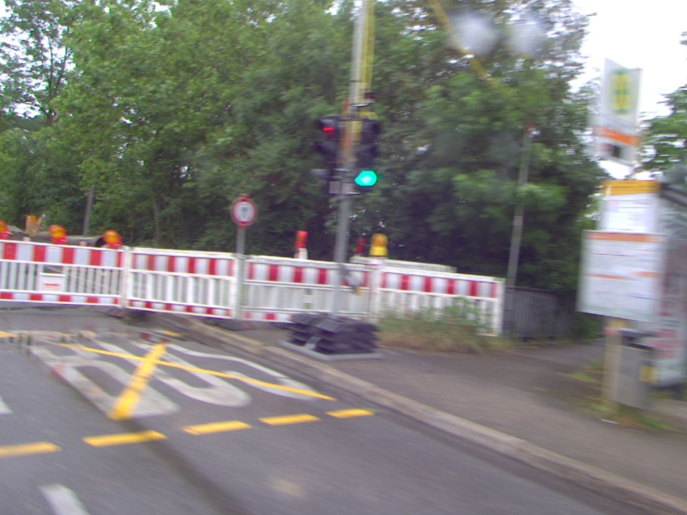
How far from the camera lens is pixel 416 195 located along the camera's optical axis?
1118cm

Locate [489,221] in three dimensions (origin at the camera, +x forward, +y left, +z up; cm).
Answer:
(1092, -279, 66)

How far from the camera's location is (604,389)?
23.6 ft

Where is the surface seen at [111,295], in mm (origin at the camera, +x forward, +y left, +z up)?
(12270, 4734, -754)

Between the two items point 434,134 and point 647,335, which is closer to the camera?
point 647,335

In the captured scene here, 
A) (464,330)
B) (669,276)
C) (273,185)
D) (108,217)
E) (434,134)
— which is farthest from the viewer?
(108,217)

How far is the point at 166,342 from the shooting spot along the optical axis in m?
9.57

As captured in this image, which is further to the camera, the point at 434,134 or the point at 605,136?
the point at 434,134

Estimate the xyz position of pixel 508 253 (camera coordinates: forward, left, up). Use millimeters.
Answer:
(10835, -3127, 84)

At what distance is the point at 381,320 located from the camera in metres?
9.59

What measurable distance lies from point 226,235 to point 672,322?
40.6 ft

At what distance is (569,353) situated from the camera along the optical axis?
1019 cm

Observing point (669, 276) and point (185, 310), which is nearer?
point (669, 276)

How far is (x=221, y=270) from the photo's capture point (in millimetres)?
9126

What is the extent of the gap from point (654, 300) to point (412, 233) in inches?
274

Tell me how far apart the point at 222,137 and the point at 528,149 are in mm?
8948

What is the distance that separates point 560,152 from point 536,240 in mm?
1992

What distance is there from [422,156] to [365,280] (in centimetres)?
373

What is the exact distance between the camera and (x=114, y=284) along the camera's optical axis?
13.7 metres

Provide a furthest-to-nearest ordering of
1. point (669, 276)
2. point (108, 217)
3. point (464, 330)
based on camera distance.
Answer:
point (108, 217), point (464, 330), point (669, 276)

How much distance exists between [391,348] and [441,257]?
3.39m

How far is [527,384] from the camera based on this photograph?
708 centimetres

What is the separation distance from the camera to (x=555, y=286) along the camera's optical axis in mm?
11132
